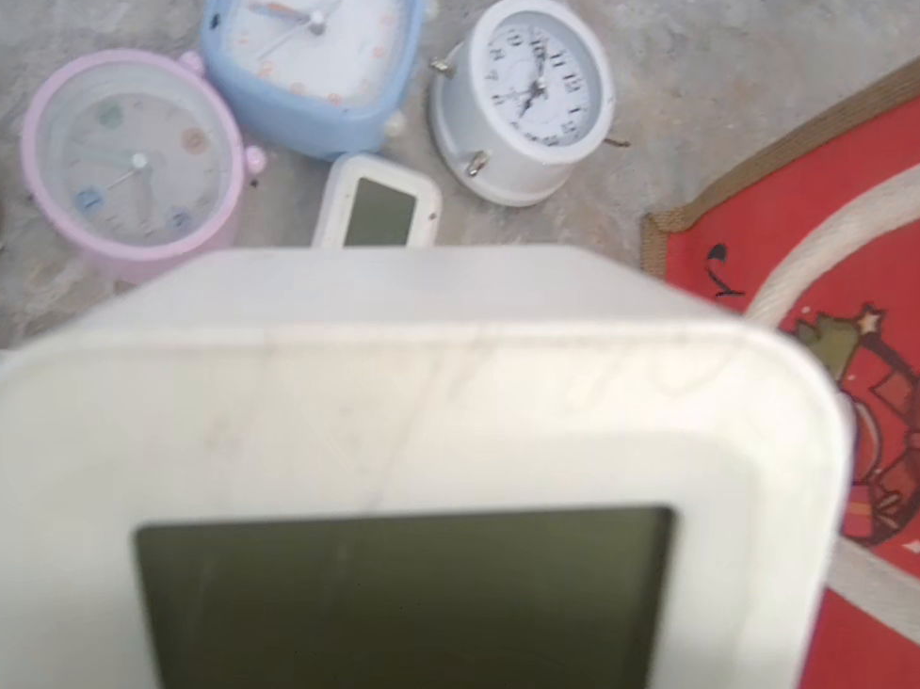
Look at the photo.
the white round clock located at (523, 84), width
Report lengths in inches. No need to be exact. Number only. 4
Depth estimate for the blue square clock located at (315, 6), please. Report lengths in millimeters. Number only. 287
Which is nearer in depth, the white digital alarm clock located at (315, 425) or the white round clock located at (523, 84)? white digital alarm clock
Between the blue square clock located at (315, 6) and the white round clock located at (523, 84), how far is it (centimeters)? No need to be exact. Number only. 10
